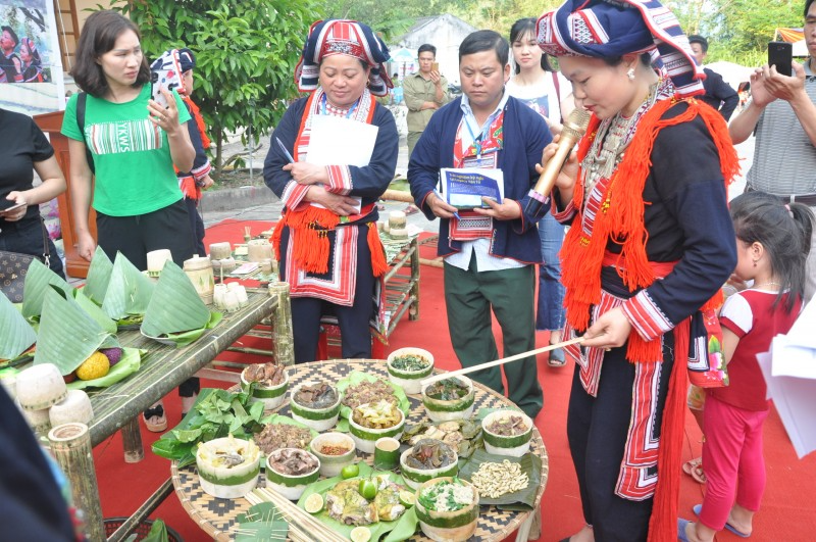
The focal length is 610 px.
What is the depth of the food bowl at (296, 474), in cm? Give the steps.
Edges: (265, 473), (319, 473)
Real size ~ 14.7 cm
Size in pixels = 319 - 265 = 54 px
Depth = focal length * real size / size in pixels = 610 * 14.7 / 54 = 166.1 cm
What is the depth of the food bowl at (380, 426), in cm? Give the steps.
Edges: (348, 425), (404, 425)
Real size ~ 16.8 cm
Size in pixels = 404 - 348 = 56 px
Depth = focal length * real size / size in pixels = 610 * 16.8 / 56 = 183.0 cm
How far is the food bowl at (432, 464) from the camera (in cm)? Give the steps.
Edges: (401, 474), (457, 453)
Real size ~ 16.0 cm
Size in pixels = sqrt((457 - 401)**2 + (474 - 453)**2) = 60 px
Depth = focal length * real size / size in pixels = 610 * 16.0 / 60 = 162.7 cm
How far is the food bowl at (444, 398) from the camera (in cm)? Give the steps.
Edges: (421, 398), (474, 398)
Real size ~ 17.1 cm
Size in pixels = 474 - 421 = 53 px
Depth = focal length * real size / size in pixels = 610 * 17.1 / 53 = 196.8 cm
